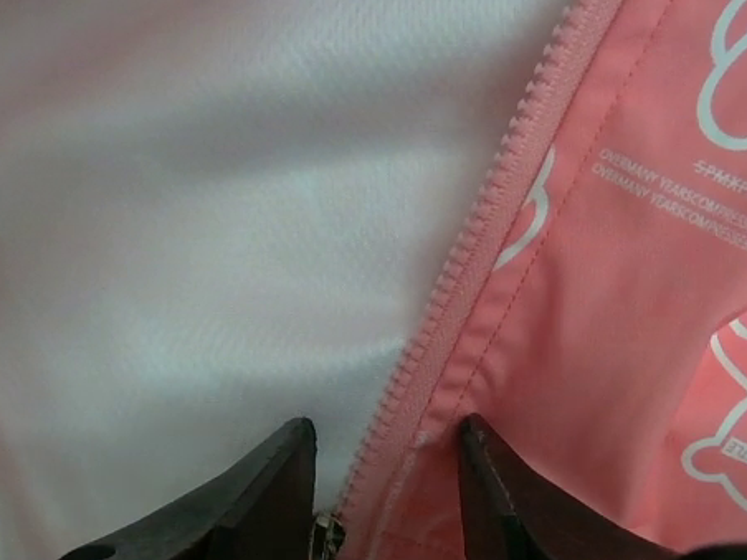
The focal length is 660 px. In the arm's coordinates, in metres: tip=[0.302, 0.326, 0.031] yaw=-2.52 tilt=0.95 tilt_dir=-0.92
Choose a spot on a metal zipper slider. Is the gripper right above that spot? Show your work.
Metal zipper slider: pixel (329, 532)
Where the gripper would land: (385, 432)
Gap right in the picture ≈ -0.012 m
Gap up in the picture ≈ -0.021 m
Picture right, in the arm's axes = (cos(yaw), sin(yaw)) = (cos(-2.52), sin(-2.52)) = (-0.813, -0.582)
Picture up, in the arm's axes = (-sin(yaw), cos(yaw)) = (0.582, -0.813)
Move = gap right · picture right + gap up · picture up = -0.012 · (-0.813, -0.582) + (-0.021) · (0.582, -0.813) = (-0.002, 0.024) m
Goal = tip + move = (0.302, 0.326) + (-0.002, 0.024) = (0.300, 0.350) m
Distance to move = √((-0.002)² + 0.024²) = 0.024 m
Lined up (within 0.02 m)? 0.024 ≥ 0.02, so no
